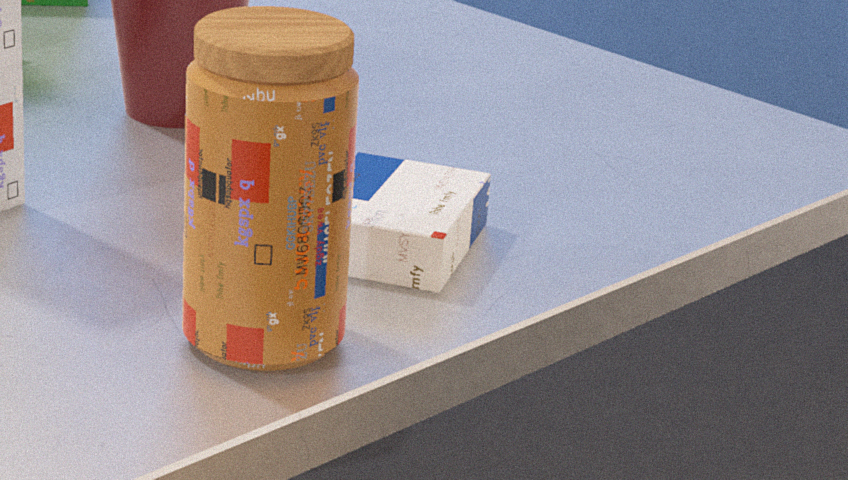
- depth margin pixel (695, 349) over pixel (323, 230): 2.18 m
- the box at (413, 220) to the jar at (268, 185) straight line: 0.14 m
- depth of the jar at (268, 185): 0.72 m
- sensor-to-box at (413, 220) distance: 0.85 m
